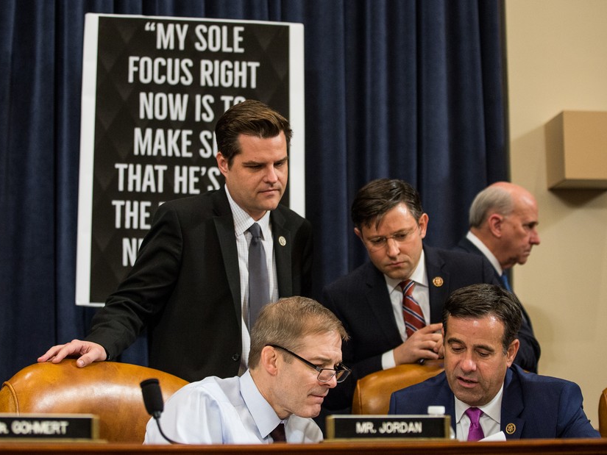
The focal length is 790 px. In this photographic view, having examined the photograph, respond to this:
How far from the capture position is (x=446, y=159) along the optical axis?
3.92 metres

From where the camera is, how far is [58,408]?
2.06m

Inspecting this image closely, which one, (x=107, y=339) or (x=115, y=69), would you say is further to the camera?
(x=115, y=69)

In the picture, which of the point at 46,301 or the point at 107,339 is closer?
the point at 107,339

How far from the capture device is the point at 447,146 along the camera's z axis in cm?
394

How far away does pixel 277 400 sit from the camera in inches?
82.9

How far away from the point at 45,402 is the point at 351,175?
220 centimetres

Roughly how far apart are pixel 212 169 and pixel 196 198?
708 mm

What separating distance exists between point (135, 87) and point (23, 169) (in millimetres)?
679

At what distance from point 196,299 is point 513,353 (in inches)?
43.2

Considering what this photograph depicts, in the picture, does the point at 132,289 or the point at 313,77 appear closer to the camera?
the point at 132,289

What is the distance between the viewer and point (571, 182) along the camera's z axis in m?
3.95

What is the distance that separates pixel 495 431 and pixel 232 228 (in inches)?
44.7

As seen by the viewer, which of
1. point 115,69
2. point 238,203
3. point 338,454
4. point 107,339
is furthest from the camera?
point 115,69

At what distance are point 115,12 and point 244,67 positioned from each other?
28.8 inches

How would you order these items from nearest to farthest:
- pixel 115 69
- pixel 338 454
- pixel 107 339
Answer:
pixel 338 454
pixel 107 339
pixel 115 69

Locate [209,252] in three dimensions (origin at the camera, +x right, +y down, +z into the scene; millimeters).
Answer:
(-337, 90, 2827)

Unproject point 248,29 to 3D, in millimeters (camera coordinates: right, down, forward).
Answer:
(-254, -913, 3644)

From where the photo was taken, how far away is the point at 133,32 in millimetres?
3574

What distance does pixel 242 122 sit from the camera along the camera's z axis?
2.73 meters

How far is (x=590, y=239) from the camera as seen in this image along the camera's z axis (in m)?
4.04

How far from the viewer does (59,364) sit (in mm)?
2171

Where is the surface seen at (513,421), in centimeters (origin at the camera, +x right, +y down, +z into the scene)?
(62, 57, 233)
